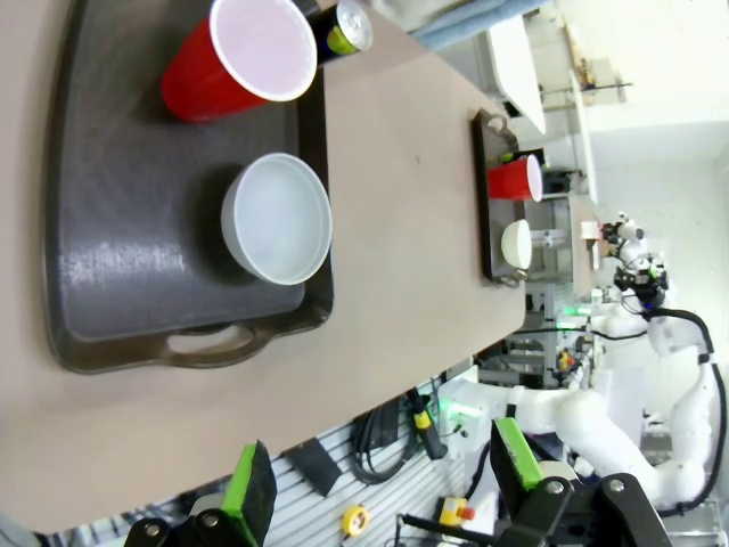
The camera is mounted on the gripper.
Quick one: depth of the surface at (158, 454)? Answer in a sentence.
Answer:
The camera sees the surface at (158, 454) at a depth of 309 millimetres.
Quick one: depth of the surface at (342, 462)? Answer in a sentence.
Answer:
The camera sees the surface at (342, 462) at a depth of 730 millimetres.
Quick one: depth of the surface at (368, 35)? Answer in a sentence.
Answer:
The camera sees the surface at (368, 35) at a depth of 404 millimetres.
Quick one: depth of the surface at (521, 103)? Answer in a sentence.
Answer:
The camera sees the surface at (521, 103) at a depth of 1075 millimetres.
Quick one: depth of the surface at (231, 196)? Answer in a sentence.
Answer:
The camera sees the surface at (231, 196) at a depth of 315 millimetres.
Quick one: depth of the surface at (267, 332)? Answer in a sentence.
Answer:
The camera sees the surface at (267, 332) at a depth of 387 millimetres.
